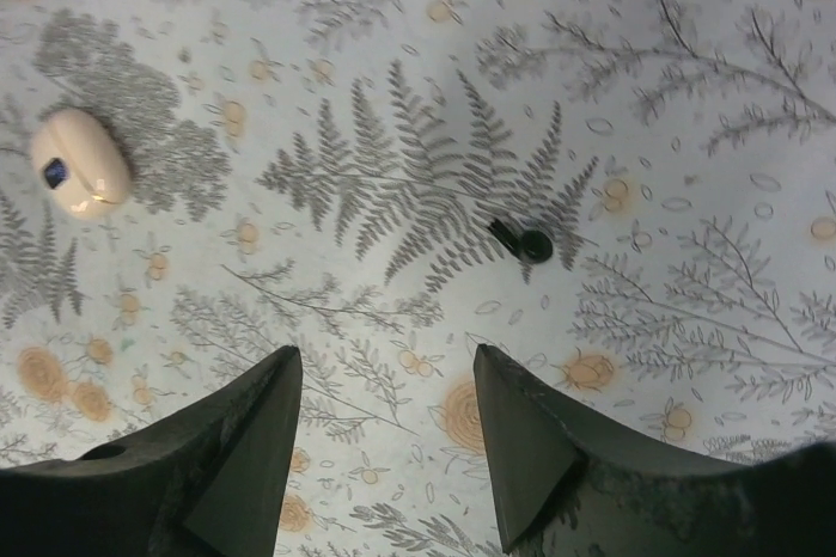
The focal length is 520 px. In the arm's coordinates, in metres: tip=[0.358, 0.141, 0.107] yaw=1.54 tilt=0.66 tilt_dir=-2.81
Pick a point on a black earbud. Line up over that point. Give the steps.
Black earbud: at (531, 245)
Spot straight below the gripper: (449, 276)
Offset right in the image ≈ 0.037 m
Offset up in the image ≈ 0.018 m
Image right, in the arm's axes = (cos(yaw), sin(yaw)) = (cos(1.54), sin(1.54)) = (0.031, 1.000)
Image up, in the arm's axes = (-sin(yaw), cos(yaw)) = (-1.000, 0.031)
Move = offset right · image right + offset up · image up = 0.037 · (0.031, 1.000) + 0.018 · (-1.000, 0.031) = (-0.017, 0.038) m
Target = tip + move = (0.358, 0.141) + (-0.017, 0.038) = (0.341, 0.179) m
Distance to move = √((-0.017)² + 0.038²) = 0.042 m
Lined up to begin with (within 0.02 m)? 0.042 ≥ 0.02, so no
